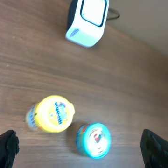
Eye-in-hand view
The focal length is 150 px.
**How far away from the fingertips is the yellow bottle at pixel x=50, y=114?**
13.4cm

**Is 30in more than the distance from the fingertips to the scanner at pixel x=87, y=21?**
yes

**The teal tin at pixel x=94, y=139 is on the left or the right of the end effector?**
right

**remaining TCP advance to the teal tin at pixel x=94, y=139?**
16.3cm

